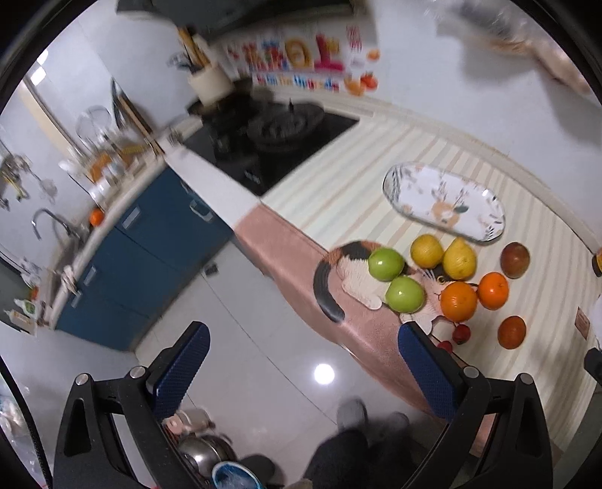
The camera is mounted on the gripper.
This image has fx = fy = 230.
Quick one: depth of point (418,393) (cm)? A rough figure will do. Roughly 26 cm from the viewpoint.
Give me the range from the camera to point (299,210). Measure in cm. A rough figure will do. Somewhere near 48 cm.
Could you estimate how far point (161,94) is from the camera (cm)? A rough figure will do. Its depth is about 72 cm.
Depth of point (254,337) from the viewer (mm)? Roughly 1160 mm from the viewpoint.
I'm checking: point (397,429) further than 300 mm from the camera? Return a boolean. true
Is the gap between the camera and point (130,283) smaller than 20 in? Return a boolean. false
